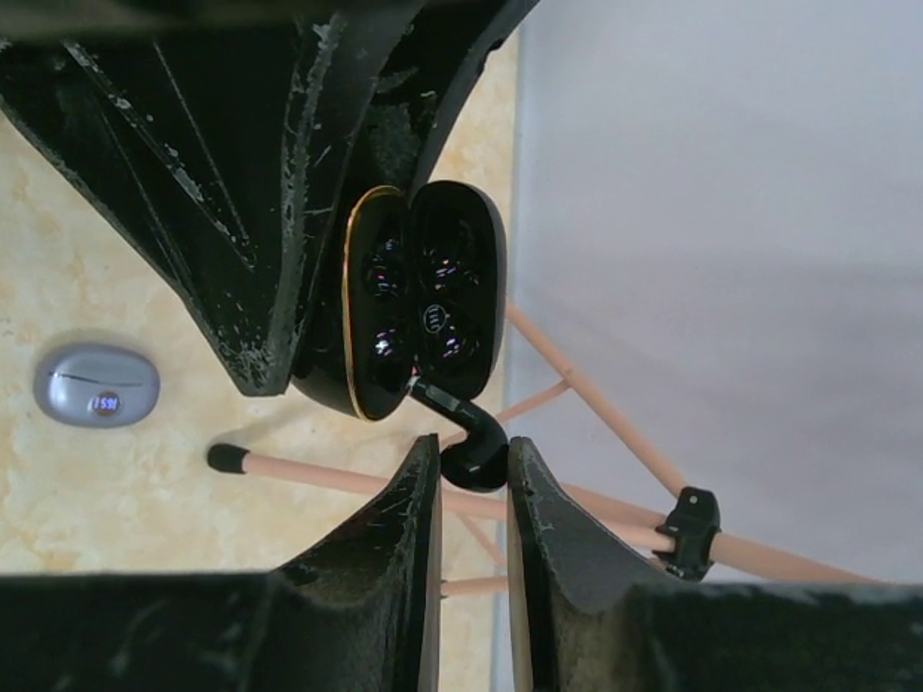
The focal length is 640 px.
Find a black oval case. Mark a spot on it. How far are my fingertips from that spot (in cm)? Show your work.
Where the fingertips would meet: at (478, 449), depth ≈ 14.9 cm
Black oval case: at (410, 300), depth ≈ 14.3 cm
Forward = object depth − fingertip depth = 14.3 − 14.9 = -0.6 cm
Right of the fingertips ≈ -1.5 cm
Down from the fingertips ≈ -3.4 cm
Straight-line distance = √(forward² + right² + down²) = √((-0.6)² + (-1.5)² + (-3.4)²) = 3.8 cm
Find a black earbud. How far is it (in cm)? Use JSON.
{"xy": [475, 459], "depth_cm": 13.9}
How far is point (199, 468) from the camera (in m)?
0.437
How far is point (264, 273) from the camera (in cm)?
12.3
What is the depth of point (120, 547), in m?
0.404
